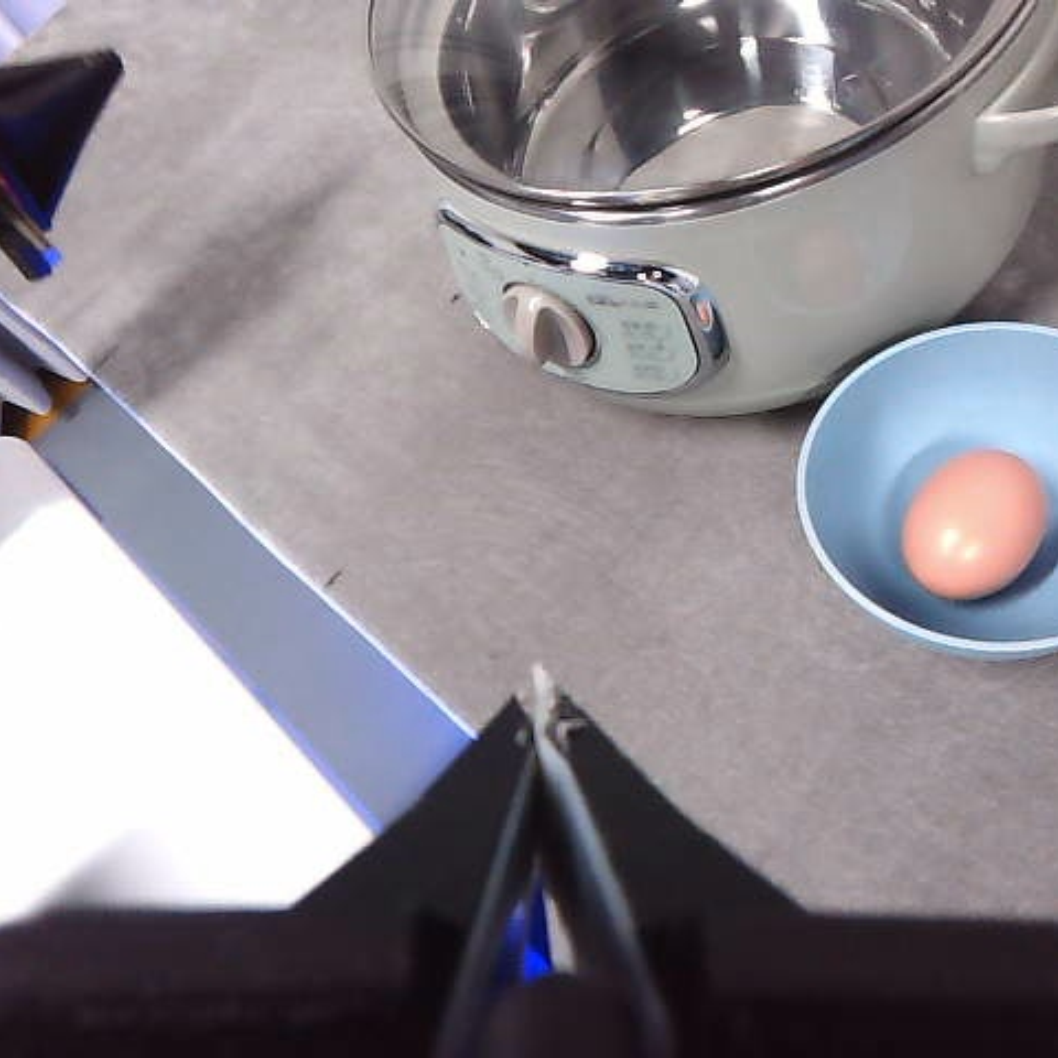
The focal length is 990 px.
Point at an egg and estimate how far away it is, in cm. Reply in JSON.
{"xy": [977, 516], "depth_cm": 33.7}
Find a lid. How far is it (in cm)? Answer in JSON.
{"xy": [552, 100], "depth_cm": 45.4}
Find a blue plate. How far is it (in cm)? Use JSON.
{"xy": [1041, 395], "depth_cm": 35.7}
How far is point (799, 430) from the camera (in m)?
0.416
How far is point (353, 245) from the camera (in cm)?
54.3
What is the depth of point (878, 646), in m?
0.367
